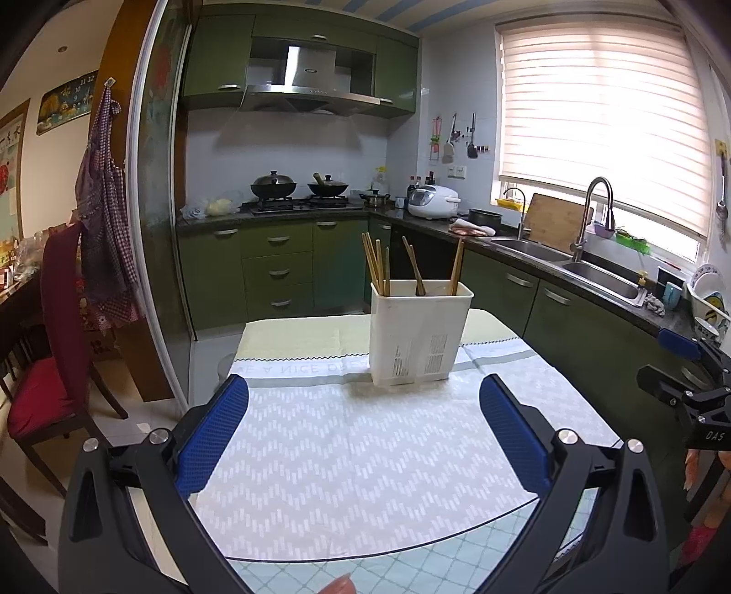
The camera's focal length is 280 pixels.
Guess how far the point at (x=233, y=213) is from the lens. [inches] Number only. 64.6
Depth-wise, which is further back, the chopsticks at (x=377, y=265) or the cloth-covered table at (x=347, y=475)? chopsticks
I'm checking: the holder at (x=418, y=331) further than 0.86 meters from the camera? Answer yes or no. No.
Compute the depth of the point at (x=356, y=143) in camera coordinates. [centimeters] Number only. 219.6
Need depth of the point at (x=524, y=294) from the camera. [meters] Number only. 0.956
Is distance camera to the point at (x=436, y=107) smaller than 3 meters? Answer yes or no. Yes.
